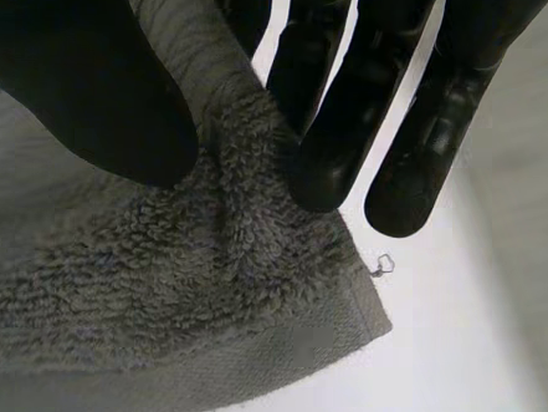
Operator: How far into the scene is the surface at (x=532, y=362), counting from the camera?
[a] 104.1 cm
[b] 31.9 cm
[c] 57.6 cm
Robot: c
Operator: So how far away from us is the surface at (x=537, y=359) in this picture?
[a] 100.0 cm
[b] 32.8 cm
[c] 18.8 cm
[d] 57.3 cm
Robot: d
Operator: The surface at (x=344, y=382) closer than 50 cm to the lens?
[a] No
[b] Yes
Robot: b
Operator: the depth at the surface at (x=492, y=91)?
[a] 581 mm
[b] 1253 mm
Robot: a
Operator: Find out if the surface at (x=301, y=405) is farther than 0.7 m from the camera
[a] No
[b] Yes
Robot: a
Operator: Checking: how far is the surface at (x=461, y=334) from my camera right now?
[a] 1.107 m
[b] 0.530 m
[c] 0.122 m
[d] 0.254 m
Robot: b
